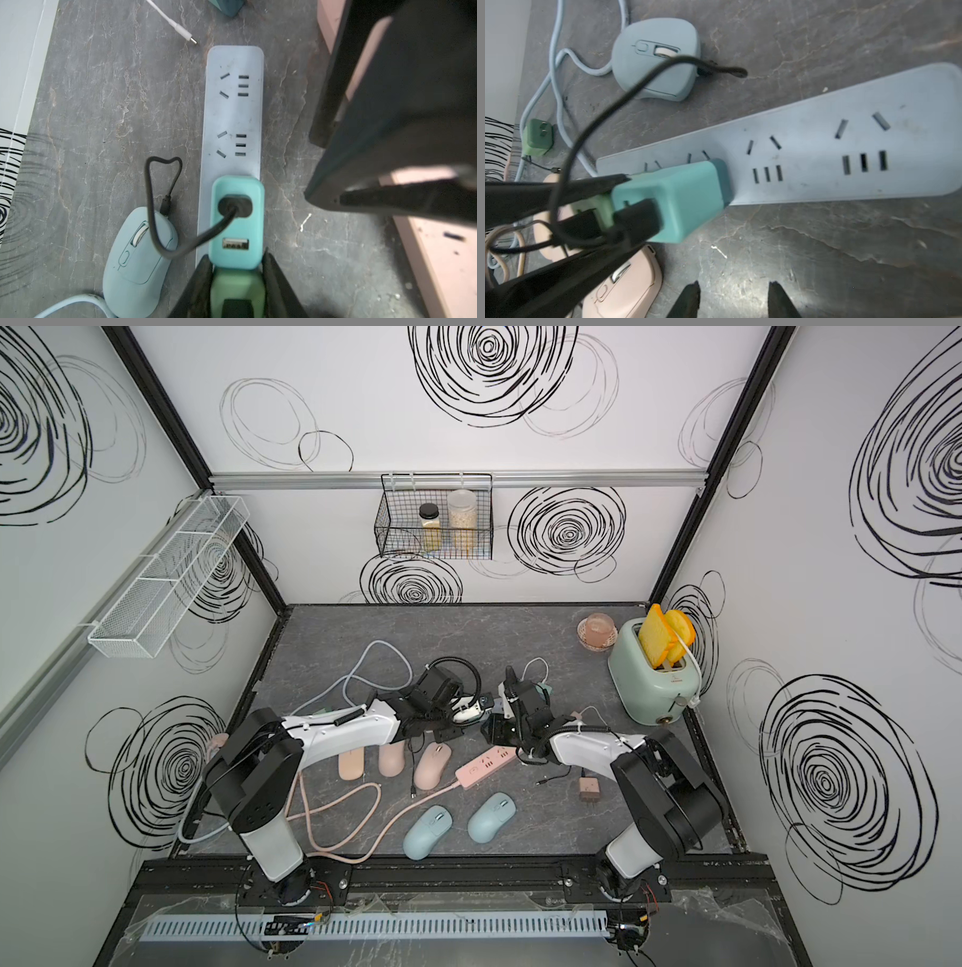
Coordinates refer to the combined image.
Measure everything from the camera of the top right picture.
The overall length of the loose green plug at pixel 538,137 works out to 5.7 centimetres.
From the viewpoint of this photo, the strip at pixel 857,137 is 8.2 centimetres away.
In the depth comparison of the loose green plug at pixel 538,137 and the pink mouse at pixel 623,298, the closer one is the pink mouse.
